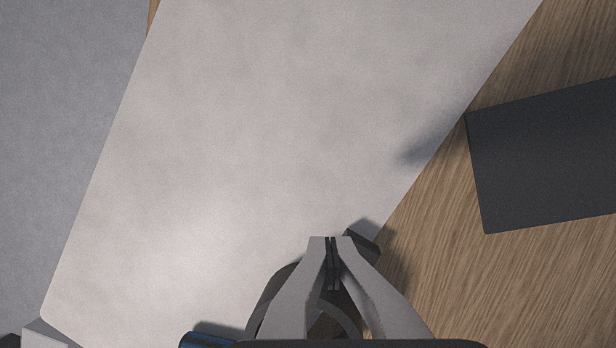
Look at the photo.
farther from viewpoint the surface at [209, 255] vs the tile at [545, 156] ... surface at [209, 255]
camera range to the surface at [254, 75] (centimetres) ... 20.2
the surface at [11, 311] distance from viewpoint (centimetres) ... 132.7
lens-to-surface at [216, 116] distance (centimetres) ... 21.1
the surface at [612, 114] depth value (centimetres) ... 16.7
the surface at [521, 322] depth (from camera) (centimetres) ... 20.4
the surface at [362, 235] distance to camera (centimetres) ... 20.9
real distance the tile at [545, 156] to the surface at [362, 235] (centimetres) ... 14.9
